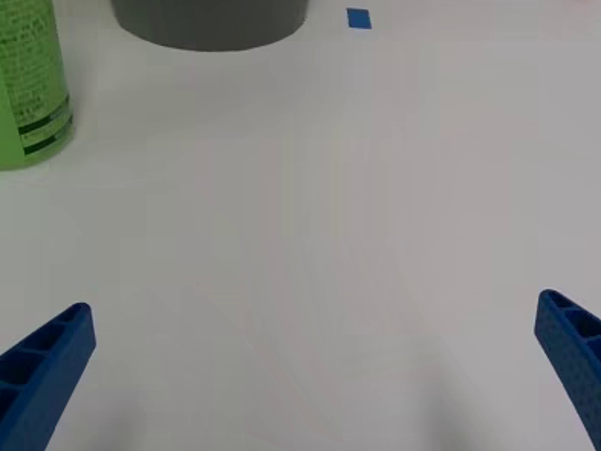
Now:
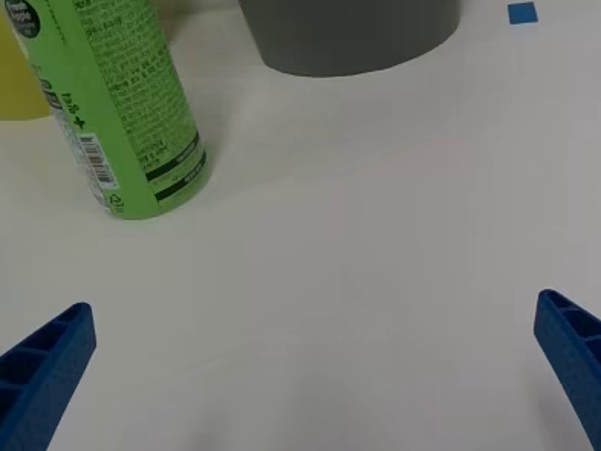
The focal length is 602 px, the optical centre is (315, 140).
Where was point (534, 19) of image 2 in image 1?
[368, 25]
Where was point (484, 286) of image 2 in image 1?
[330, 250]
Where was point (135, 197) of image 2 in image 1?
[2, 150]
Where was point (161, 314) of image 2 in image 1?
[39, 263]
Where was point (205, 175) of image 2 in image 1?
[71, 132]
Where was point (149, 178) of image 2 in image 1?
[21, 132]
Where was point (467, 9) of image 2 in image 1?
[312, 5]
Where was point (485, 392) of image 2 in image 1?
[332, 330]
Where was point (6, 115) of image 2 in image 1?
out of view
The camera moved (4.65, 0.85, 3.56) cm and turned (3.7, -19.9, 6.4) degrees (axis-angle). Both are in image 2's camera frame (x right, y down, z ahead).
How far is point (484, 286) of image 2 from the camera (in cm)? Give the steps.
In image 1: (330, 250)
Lens distortion: small
Without the rotation = (330, 250) rotated by (-3.7, 19.9, -6.4) degrees = (568, 286)
Parallax in x = 568 − 484 = 84 px
Pixels from centre = 568 − 315 = 253 px
Depth = (focal length × move right − pixels from centre × move ahead) ÷ parallax = (602 × 4.65 − 253 × 3.56) ÷ 84 = (2799.3 − 900.68) ÷ 84 = 1898.62 ÷ 84 = 22.6 cm
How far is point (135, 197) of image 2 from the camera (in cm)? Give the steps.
In image 1: (2, 150)
Lens distortion: small
Without the rotation = (2, 150) rotated by (-3.7, 19.9, -6.4) degrees = (239, 207)
Parallax in x = 239 − 135 = 104 px
Pixels from centre = 239 − 315 = -76 px
Depth = (focal length × move right − pixels from centre × move ahead) ÷ parallax = (602 × 4.65 − (-76) × 3.56) ÷ 104 = (2799.3 − (-270.56)) ÷ 104 = 3069.86 ÷ 104 = 29.5 cm
